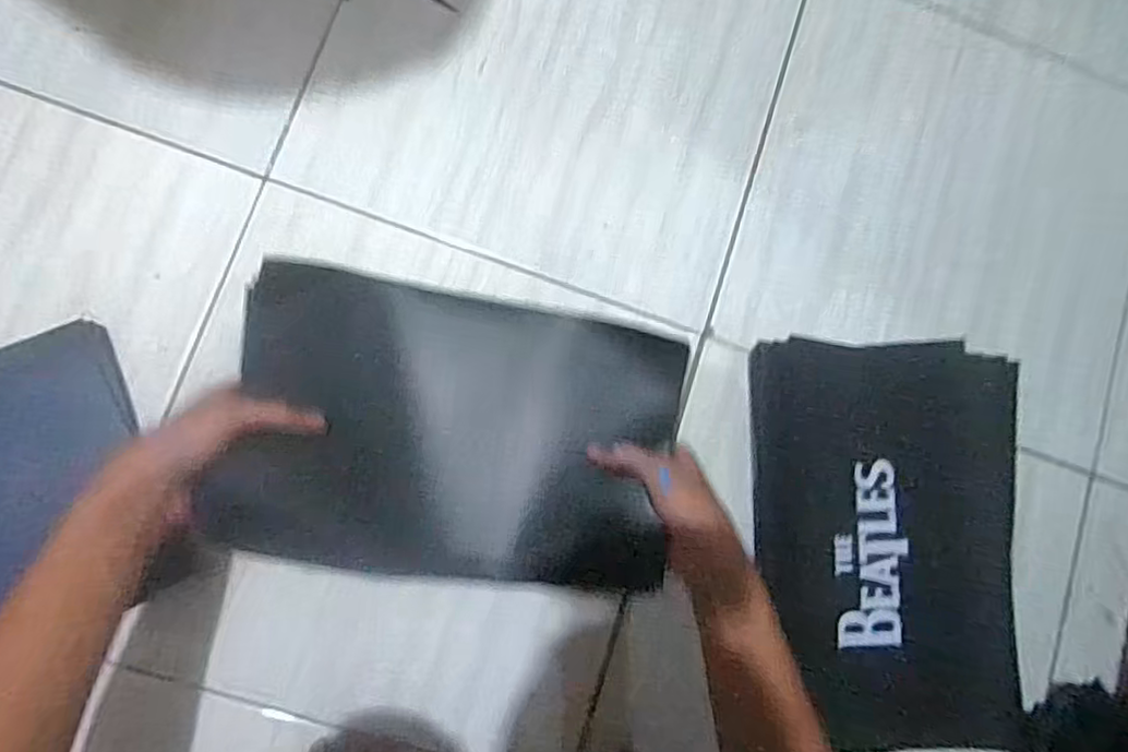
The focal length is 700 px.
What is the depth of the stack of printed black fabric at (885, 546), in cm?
62.4
